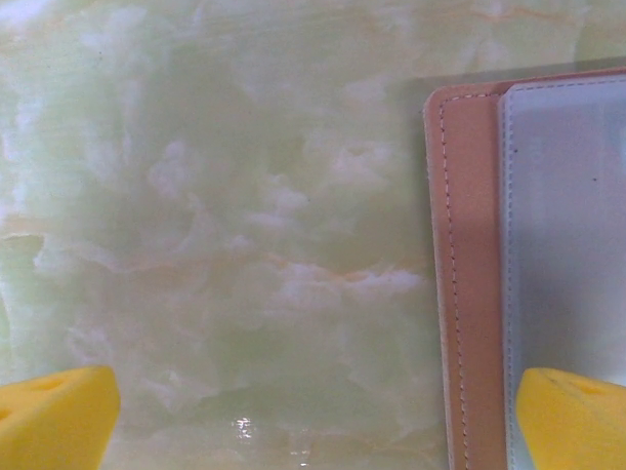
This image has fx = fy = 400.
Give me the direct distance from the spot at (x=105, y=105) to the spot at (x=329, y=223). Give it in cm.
6.9 centimetres
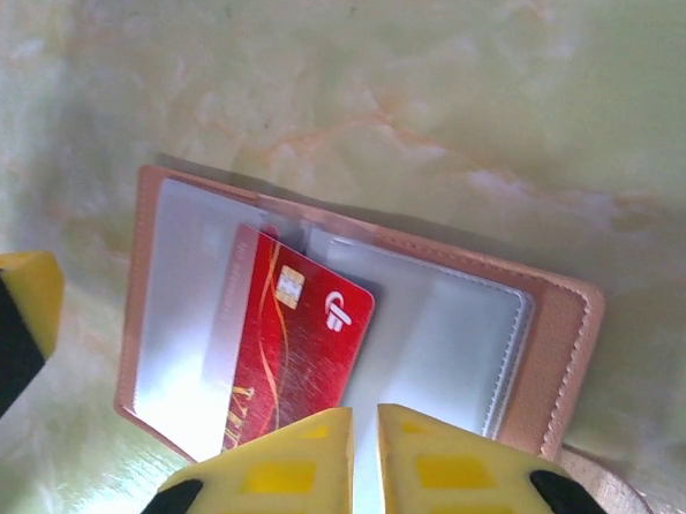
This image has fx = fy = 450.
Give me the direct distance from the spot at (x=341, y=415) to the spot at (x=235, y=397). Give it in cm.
8.2 centimetres
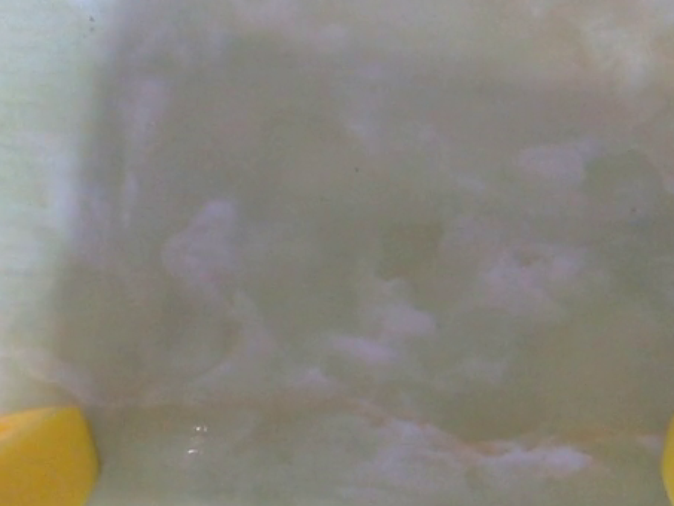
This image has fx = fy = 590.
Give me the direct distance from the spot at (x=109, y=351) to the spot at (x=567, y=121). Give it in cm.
7.9 centimetres
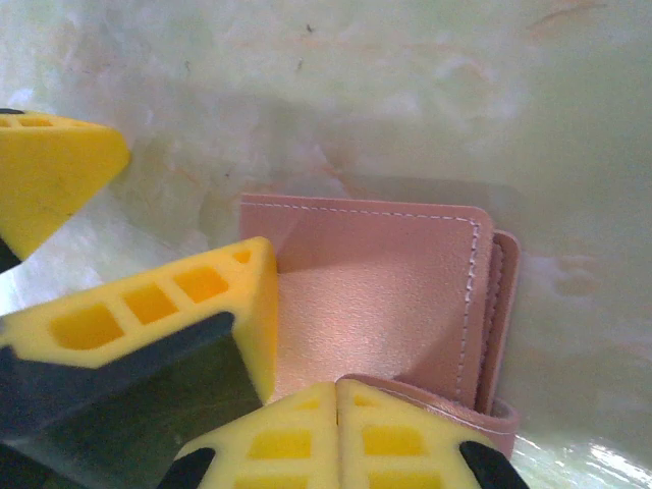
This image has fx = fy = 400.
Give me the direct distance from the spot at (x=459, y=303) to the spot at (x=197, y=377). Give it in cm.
5.9 centimetres
